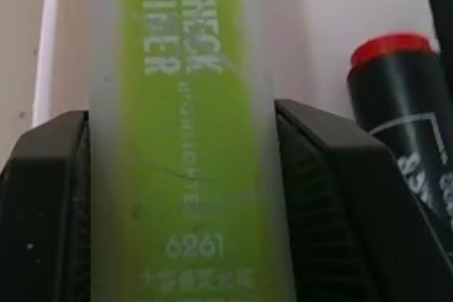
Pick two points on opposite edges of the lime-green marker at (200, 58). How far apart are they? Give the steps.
Actual size ≈ 2.3 cm
Edges: (94, 60), (265, 58)
Size in the image = √((265 − 94)² + (60 − 58)²) = 171 px
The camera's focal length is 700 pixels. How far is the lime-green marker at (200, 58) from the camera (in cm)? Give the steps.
Depth = focal length × actual size ÷ size in the image = 700 × 2.3 ÷ 171 = 9.4 cm
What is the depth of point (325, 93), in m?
0.15
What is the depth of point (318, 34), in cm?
15.5
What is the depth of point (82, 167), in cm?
8.5
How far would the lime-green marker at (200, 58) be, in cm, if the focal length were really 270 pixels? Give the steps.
Depth = focal length × actual size ÷ size in the image = 270 × 2.3 ÷ 171 = 3.6 cm
